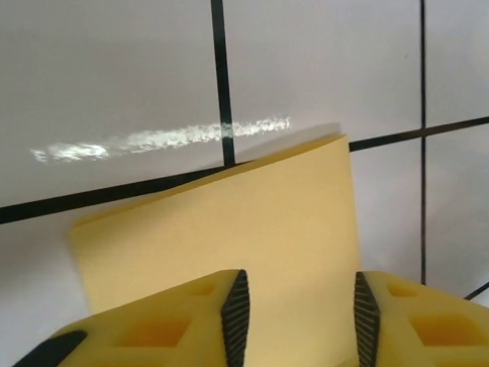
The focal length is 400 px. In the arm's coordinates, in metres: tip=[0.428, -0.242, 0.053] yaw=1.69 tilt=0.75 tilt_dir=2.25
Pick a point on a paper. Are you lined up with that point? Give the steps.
Paper: at (274, 216)
Going straight down, the gripper lands at: (218, 241)
Offset right in the picture ≈ 0.022 m
Offset up in the picture ≈ 0.004 m
Picture right, in the arm's axes = (cos(yaw), sin(yaw)) = (cos(1.69), sin(1.69)) = (-0.119, 0.993)
Picture up, in the arm's axes = (-sin(yaw), cos(yaw)) = (-0.993, -0.119)
Move = offset right * picture right + offset up * picture up = 0.022 * (-0.119, 0.993) + 0.004 * (-0.993, -0.119) = (-0.007, 0.021) m
New position = tip + move = (0.428, -0.242) + (-0.007, 0.021) = (0.421, -0.221) m
Distance to move = sqrt((-0.007)^2 + 0.021^2) = 0.022 m
Lined up (within 0.02 m)? 0.022 >= 0.02, so no
